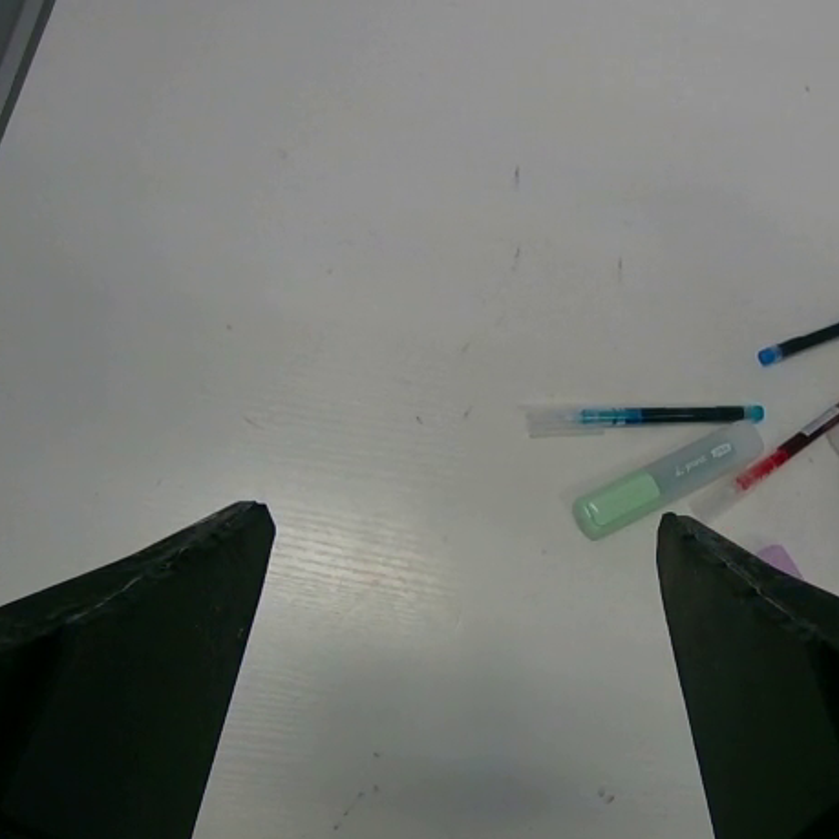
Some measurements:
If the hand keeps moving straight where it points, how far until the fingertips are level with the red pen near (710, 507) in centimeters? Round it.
15
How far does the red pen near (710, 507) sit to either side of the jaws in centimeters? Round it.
right 13
